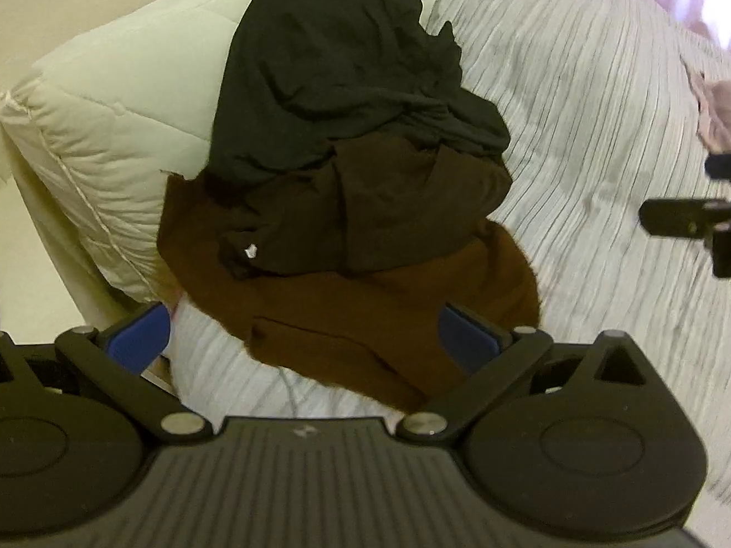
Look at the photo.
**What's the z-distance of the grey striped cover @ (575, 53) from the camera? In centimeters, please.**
53.0

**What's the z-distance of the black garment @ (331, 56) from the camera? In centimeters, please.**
53.2

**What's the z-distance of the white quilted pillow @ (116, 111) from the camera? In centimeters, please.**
42.6

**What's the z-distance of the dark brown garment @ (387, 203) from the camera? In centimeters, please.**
44.9

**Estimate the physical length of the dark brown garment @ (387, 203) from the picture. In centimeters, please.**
32.7

